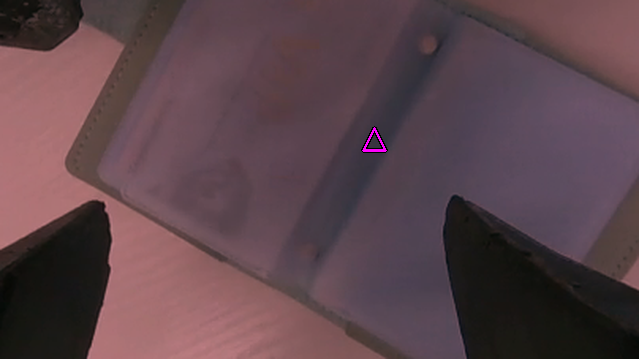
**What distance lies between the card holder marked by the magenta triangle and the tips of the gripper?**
Roughly 4.6 centimetres

